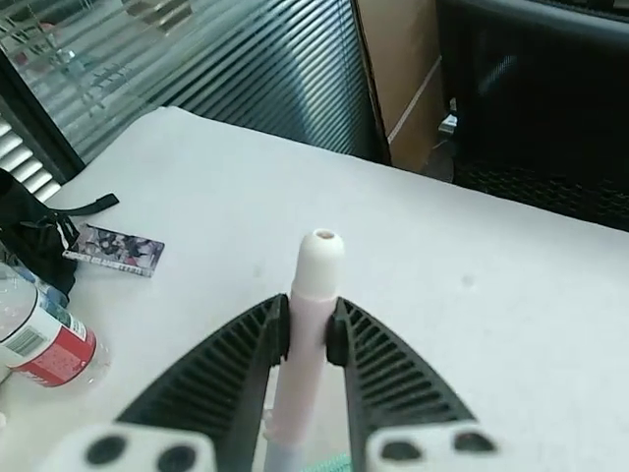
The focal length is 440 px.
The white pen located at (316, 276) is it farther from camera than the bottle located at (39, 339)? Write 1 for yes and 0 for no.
0

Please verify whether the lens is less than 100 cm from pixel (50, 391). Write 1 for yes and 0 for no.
1

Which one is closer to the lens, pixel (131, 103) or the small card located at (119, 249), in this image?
small card located at (119, 249)

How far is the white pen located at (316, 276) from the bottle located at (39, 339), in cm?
32.9

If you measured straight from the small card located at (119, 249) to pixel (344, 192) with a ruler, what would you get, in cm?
26.4

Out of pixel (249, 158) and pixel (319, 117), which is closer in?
pixel (249, 158)

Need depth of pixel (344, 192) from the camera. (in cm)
52.5

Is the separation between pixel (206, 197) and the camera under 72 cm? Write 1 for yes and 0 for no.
1

